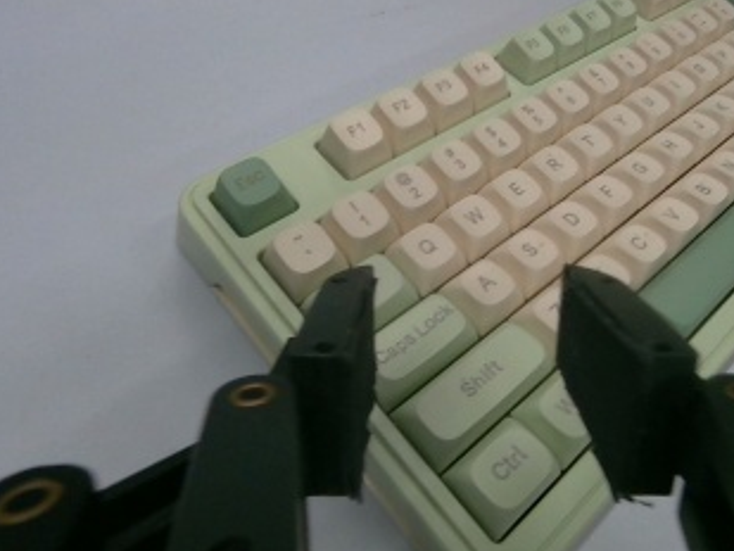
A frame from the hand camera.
Q1. Distance from camera to the spot at pixel (29, 457): does it exceed 10 inches?
A1. No.

Q2. Quick one: the spot at pixel (179, 314) nearer the lens than the spot at pixel (507, 77)?
A2. Yes.

Q3. Quick one: depth of the spot at pixel (271, 205)?
A3. 5.9 inches.

